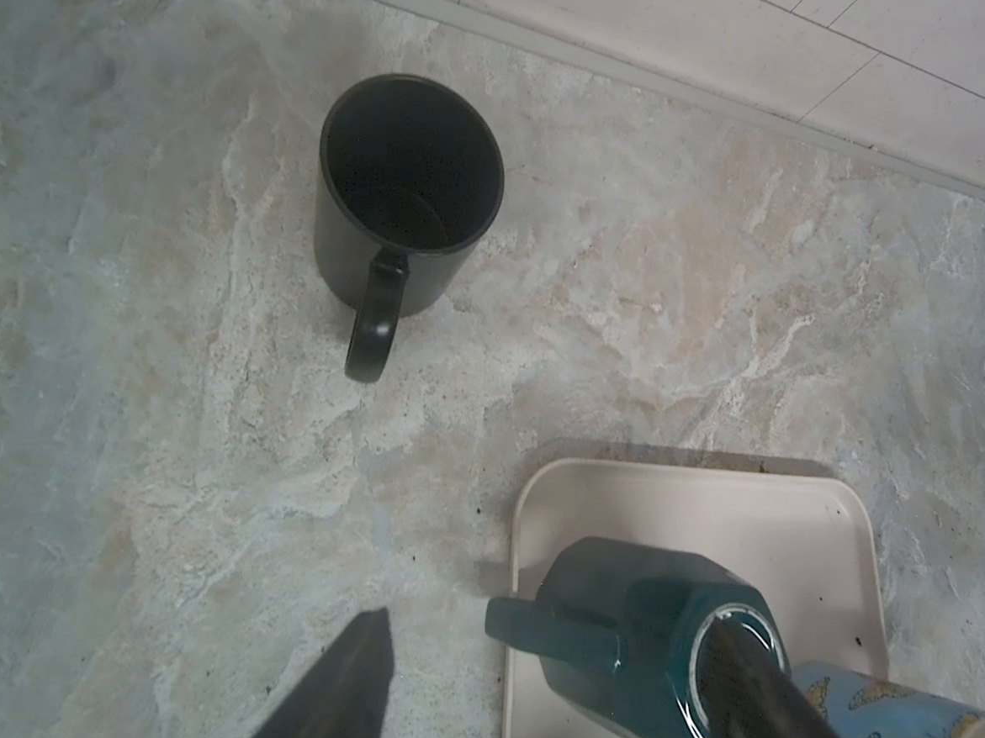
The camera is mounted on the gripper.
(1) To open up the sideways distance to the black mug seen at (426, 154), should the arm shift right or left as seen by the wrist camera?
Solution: right
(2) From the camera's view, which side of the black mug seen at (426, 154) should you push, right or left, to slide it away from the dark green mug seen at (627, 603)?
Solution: right
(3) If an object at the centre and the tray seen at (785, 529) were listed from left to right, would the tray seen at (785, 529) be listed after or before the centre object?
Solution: after
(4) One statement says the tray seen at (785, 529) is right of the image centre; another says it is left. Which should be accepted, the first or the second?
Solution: the first
